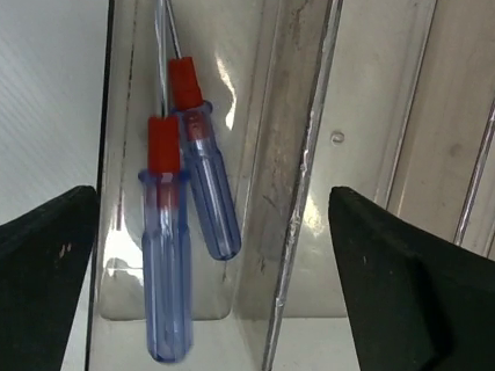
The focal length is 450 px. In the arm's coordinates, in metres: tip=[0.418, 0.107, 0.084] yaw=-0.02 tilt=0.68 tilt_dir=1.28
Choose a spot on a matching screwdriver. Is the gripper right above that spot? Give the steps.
Matching screwdriver: at (204, 158)
Going straight down, the gripper lands at: (187, 151)
Error right in the image ≈ 0.008 m
Error up in the image ≈ -0.004 m
Image right, in the arm's axes = (cos(yaw), sin(yaw)) = (cos(-0.02), sin(-0.02)) = (1.000, -0.020)
Image up, in the arm's axes = (-sin(yaw), cos(yaw)) = (0.020, 1.000)
Move = error right * image right + error up * image up = 0.008 * (1.000, -0.020) + (-0.004) * (0.020, 1.000) = (0.008, -0.004) m
Target = tip + move = (0.418, 0.107) + (0.008, -0.004) = (0.426, 0.103) m
Distance to move = sqrt(0.008^2 + (-0.004)^2) = 0.009 m
Lined up (within 0.02 m)? 0.009 < 0.02, so yes
